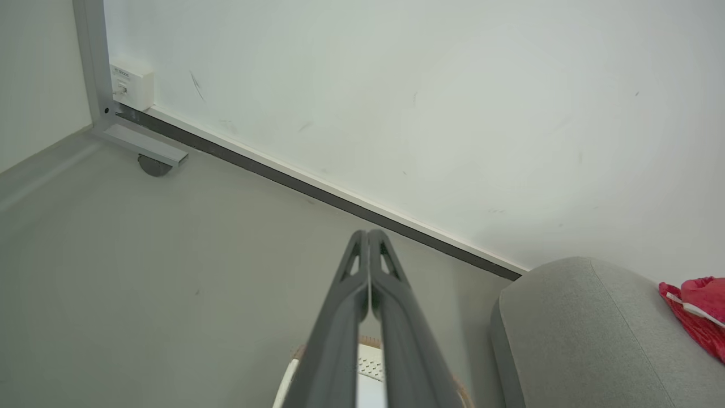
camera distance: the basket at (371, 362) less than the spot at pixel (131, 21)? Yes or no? Yes.
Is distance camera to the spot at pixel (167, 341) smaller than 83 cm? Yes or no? Yes.
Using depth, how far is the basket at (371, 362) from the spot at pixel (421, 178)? roughly 480 mm
